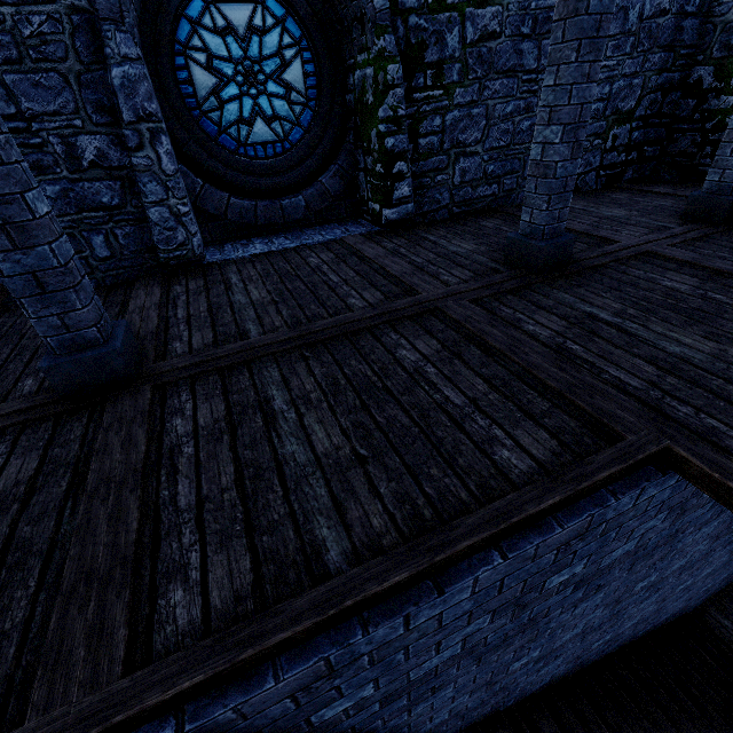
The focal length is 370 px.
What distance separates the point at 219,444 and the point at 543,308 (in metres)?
3.15

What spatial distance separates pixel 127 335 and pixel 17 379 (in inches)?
43.1

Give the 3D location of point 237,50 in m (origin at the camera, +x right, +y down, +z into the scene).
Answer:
(-1.83, -4.48, 5.21)

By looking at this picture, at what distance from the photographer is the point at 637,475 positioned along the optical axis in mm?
2115

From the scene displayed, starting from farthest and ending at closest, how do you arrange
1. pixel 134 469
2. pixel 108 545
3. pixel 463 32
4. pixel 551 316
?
pixel 463 32 → pixel 551 316 → pixel 134 469 → pixel 108 545

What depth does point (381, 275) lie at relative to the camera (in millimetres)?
4586

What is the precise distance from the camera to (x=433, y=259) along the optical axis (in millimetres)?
4895

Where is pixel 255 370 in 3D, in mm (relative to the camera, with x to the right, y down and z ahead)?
(-927, 34, 3074)

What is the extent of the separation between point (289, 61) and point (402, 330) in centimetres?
494

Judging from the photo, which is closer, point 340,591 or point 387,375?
point 340,591

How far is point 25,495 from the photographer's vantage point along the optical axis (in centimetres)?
219

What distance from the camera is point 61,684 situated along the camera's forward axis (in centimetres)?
138

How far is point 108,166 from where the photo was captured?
442cm

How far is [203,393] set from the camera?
2869mm

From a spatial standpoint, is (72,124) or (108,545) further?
(72,124)

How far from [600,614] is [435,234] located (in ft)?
17.0

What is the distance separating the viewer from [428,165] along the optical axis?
5.97m

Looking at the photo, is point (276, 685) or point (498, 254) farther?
point (498, 254)

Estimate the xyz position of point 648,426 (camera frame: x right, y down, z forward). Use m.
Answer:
(1.70, 0.36, 2.21)

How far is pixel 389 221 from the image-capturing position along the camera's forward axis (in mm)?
6008

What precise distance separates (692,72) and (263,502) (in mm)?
10277

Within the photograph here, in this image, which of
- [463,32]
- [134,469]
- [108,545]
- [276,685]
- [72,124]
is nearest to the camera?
[276,685]

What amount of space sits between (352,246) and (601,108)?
550cm
